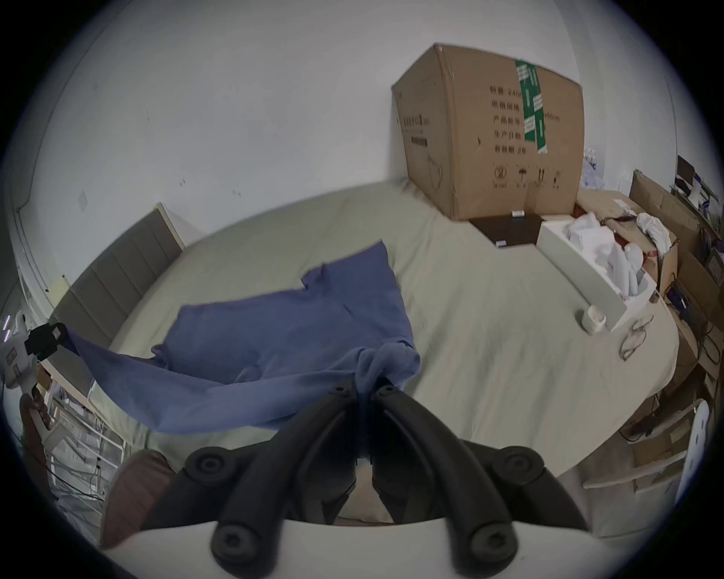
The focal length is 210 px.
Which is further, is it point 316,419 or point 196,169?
point 196,169

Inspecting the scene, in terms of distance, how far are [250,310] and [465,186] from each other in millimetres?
603

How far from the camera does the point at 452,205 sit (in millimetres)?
532

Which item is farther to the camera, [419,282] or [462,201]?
[462,201]

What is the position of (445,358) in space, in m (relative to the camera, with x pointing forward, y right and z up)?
(0.268, 0.114, -0.094)

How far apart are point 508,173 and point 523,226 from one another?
15.2cm

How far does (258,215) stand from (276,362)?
101.0 cm

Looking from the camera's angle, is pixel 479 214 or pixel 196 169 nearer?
pixel 479 214

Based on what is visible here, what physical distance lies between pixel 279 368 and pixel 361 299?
0.588 ft

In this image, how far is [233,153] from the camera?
33.05 inches

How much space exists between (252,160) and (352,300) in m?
1.019

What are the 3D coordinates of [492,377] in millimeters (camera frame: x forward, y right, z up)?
(229, 169, -114)

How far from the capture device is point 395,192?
0.814 m

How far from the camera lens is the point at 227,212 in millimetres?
1048

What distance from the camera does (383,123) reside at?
0.825m

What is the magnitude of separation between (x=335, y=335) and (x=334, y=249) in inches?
11.06

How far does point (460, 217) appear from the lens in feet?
1.779

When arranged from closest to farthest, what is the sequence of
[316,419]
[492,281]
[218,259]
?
[316,419]
[492,281]
[218,259]

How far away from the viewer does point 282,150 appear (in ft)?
2.880

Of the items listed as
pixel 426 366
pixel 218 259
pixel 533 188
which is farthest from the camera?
pixel 218 259

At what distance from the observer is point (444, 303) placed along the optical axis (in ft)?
1.113

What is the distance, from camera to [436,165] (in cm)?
55.6

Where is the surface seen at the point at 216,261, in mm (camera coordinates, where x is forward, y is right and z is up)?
(707, -566, 109)
